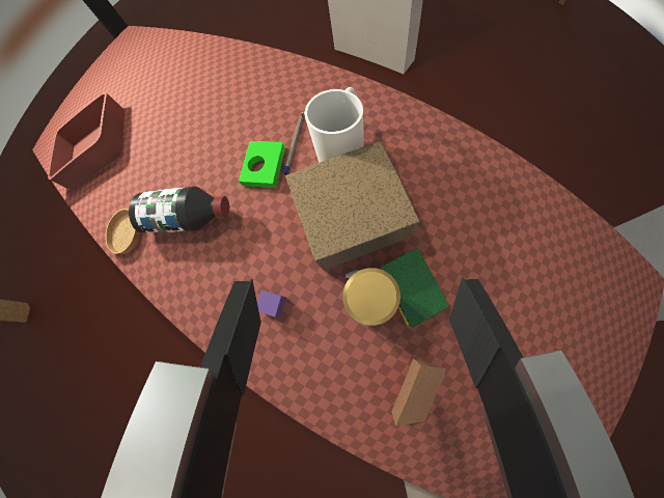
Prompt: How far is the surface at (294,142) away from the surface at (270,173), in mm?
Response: 67 mm.

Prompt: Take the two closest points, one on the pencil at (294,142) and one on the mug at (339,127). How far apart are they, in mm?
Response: 39 mm.

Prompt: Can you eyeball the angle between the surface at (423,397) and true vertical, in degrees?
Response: 42 deg.

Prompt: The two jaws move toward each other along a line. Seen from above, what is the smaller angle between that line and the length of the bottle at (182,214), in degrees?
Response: 1 deg.

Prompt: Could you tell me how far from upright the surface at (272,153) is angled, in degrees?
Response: 90 deg.

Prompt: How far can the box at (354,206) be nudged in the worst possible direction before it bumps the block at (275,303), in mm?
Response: 63 mm.

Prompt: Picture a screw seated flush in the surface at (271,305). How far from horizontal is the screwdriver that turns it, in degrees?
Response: 89 deg.

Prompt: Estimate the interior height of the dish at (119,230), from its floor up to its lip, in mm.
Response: 14 mm.

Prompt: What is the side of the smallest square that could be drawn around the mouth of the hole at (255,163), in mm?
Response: 28 mm.

